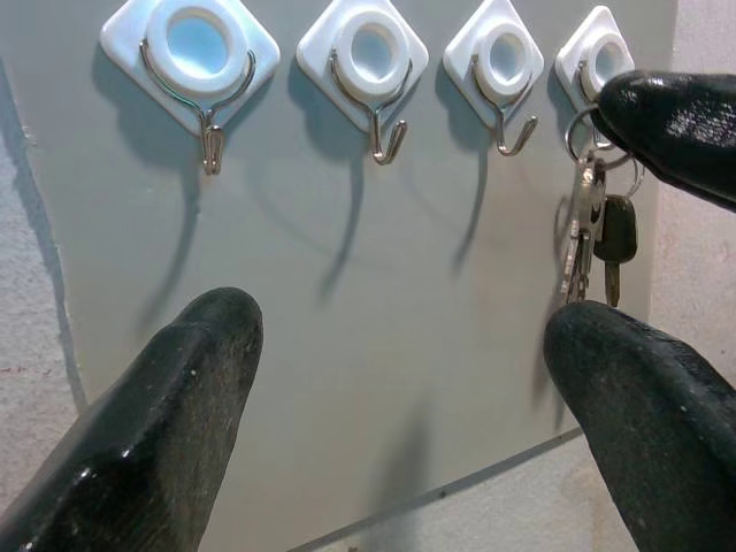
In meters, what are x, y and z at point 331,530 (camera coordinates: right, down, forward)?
(-0.018, 0.115, 0.210)

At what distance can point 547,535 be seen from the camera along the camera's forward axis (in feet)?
0.96

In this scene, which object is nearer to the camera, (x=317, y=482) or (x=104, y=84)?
(x=104, y=84)

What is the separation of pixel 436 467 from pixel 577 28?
220 millimetres

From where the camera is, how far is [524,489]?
0.27 m

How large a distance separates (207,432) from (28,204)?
0.359 ft

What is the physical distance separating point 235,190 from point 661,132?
0.438ft

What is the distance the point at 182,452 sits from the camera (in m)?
0.07

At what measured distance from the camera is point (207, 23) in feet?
0.47

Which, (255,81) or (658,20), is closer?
(255,81)

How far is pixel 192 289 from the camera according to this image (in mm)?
162

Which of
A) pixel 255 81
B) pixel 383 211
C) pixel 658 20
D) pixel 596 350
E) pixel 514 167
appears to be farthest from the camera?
pixel 658 20

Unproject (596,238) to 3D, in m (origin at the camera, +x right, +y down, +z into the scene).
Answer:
(0.110, -0.018, 0.229)

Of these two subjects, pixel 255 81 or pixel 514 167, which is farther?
pixel 514 167

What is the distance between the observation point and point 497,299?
0.742 feet

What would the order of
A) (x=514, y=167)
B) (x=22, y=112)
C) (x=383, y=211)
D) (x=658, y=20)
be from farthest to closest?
(x=658, y=20) → (x=514, y=167) → (x=383, y=211) → (x=22, y=112)

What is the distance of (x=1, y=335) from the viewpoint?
142 mm

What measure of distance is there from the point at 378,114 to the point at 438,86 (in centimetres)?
3.2

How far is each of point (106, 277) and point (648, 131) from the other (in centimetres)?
17.1

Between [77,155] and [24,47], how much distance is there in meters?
0.03

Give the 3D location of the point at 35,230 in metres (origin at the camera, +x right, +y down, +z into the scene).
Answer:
(-0.101, -0.013, 0.140)

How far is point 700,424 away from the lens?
0.06 m

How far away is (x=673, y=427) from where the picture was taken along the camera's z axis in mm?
64
